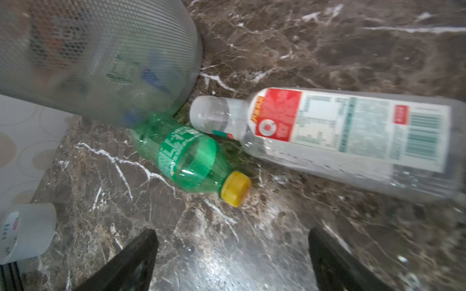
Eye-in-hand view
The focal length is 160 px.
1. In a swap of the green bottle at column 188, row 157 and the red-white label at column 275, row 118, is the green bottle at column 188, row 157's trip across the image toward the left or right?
right
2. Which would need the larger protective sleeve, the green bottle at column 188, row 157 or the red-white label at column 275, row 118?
the green bottle
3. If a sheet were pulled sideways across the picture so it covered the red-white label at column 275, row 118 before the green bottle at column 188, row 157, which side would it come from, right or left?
right
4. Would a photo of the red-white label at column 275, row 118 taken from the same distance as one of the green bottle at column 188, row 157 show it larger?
no
